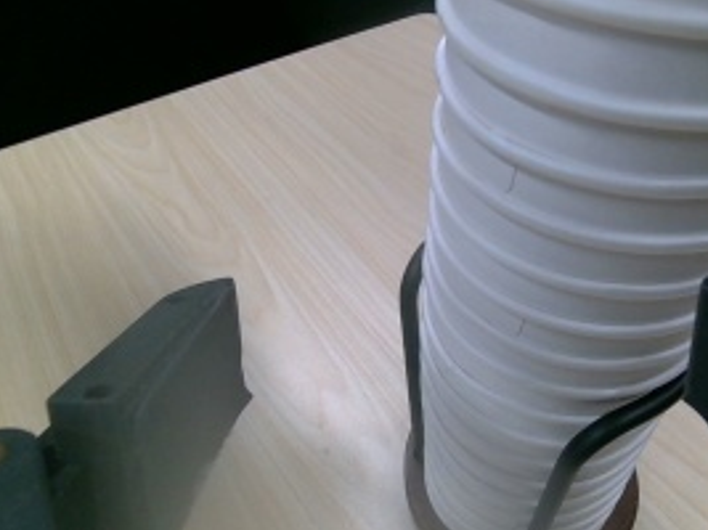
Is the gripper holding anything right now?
No, the dark jaw on the left is not holding anything.

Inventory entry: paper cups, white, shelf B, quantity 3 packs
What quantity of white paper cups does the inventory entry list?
The entry lists 3 packs of white paper cups.

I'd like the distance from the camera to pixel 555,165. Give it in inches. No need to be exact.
4 inches

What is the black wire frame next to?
The black wire frame is around the stack of white cups.

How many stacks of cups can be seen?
There is one stack of cups.

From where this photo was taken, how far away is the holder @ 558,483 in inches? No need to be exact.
7 inches

